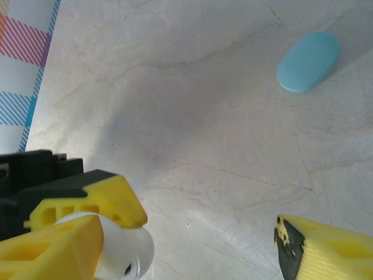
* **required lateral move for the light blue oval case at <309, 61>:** right
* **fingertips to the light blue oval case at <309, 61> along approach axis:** 0.160 metres
